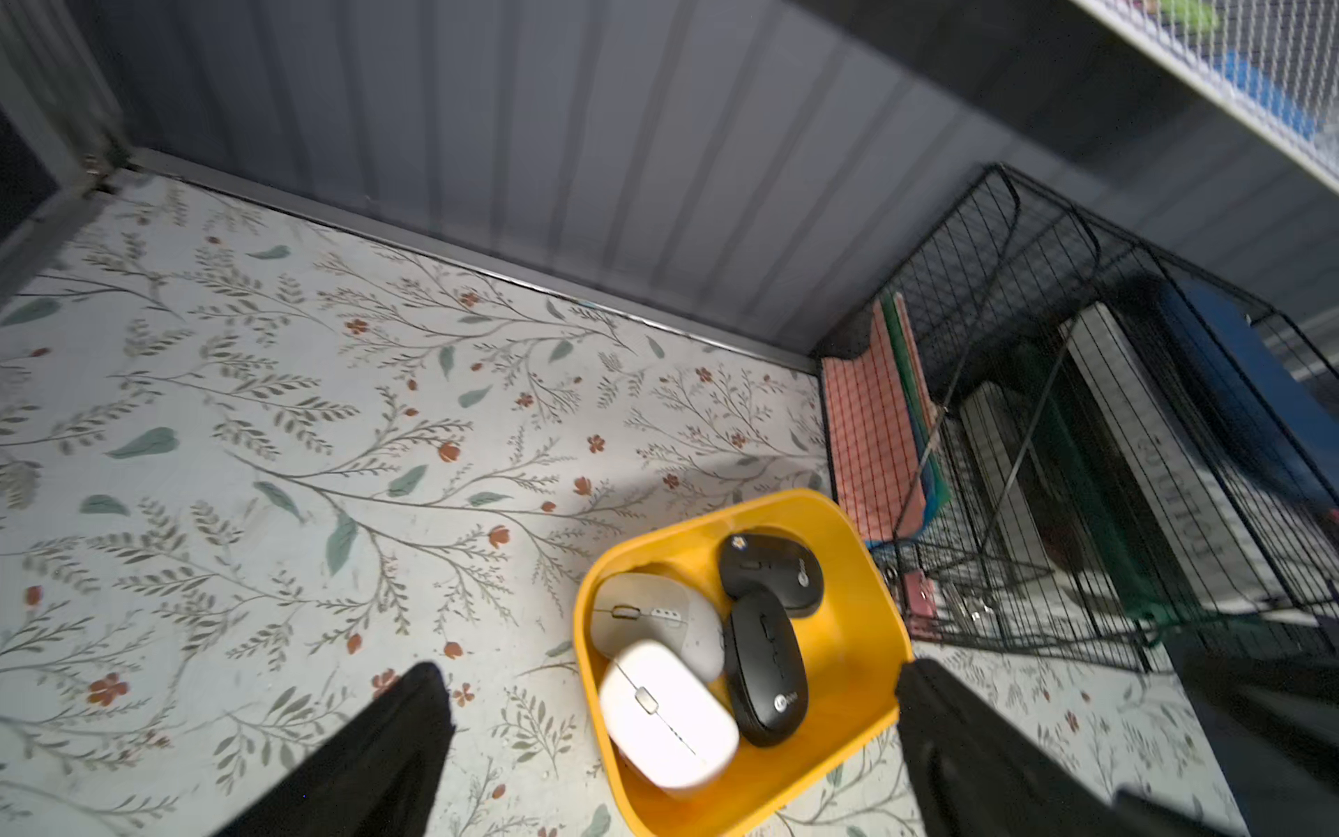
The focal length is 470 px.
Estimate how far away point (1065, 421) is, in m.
0.49
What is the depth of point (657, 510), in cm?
40.3
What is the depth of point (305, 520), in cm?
30.8
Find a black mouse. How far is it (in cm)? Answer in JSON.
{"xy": [764, 664], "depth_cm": 32.9}
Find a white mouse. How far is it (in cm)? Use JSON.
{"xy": [671, 730], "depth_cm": 28.3}
